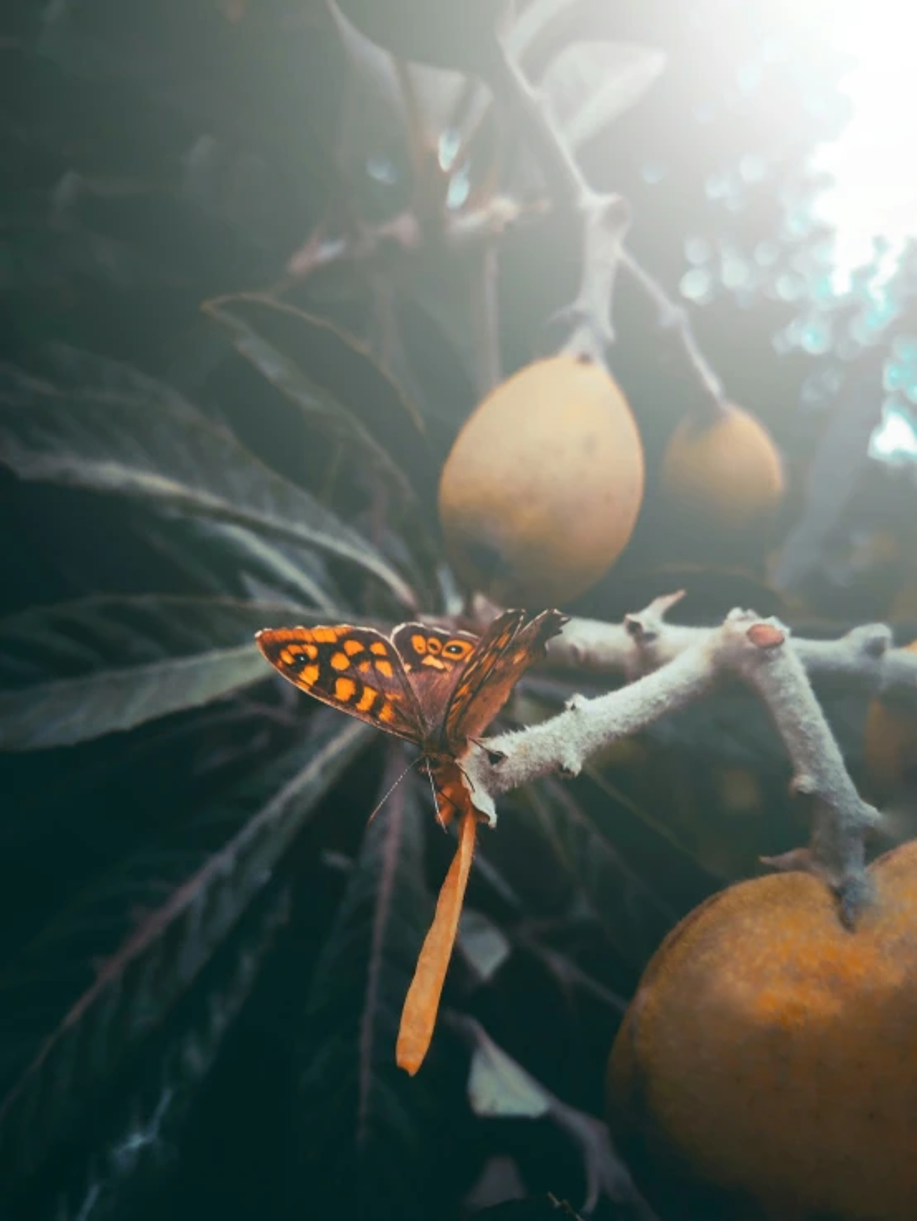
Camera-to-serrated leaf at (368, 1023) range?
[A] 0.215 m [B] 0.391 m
[A]

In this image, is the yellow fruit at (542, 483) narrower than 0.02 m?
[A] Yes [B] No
[B]

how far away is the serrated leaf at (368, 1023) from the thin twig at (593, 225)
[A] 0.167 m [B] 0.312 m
[A]

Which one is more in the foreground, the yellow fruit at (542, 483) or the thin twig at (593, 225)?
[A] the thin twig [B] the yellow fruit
[B]

